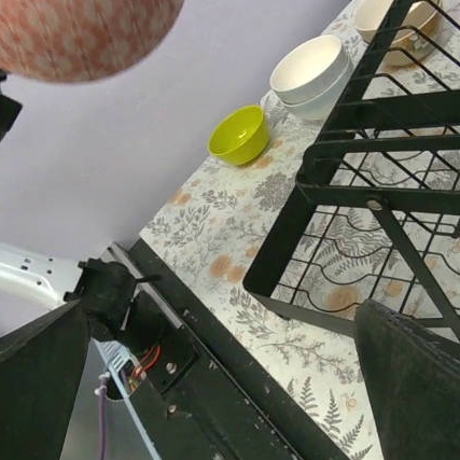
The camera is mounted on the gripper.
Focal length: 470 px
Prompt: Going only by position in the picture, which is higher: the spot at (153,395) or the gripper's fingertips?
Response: The gripper's fingertips.

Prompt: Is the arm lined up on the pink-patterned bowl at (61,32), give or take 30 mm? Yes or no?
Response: No.

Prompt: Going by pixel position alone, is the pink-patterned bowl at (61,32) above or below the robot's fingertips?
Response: Above.

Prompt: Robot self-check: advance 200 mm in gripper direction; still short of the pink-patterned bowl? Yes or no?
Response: No.

